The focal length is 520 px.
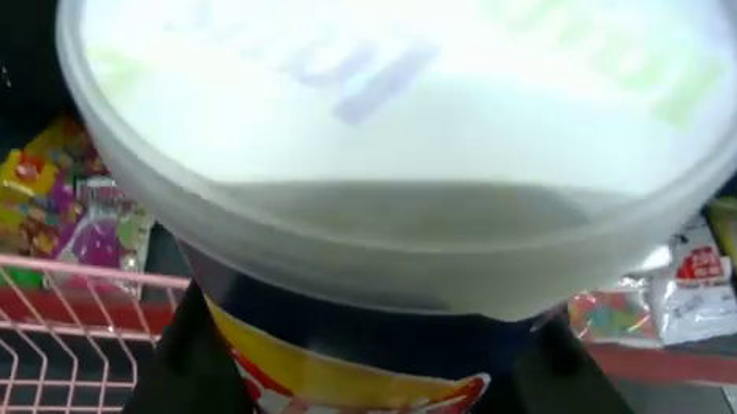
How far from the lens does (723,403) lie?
45.40 inches

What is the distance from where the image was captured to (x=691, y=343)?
687mm

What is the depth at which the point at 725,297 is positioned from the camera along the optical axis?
72.4cm

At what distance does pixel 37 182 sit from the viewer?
0.568m

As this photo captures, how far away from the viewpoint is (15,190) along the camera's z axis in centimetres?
55.3

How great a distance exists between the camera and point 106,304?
0.512m

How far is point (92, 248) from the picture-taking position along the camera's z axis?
0.521 m

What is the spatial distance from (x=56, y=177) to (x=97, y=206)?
8.5 centimetres

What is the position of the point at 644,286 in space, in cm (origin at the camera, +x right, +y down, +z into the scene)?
(35.3, 10.5, 69.8)

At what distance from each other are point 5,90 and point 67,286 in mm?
322

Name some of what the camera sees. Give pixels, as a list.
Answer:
- can [353,405]

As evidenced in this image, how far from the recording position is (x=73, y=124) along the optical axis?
65.1cm

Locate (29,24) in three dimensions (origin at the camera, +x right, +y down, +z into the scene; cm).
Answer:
(-40.0, -21.6, 57.7)

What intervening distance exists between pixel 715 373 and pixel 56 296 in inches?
31.81
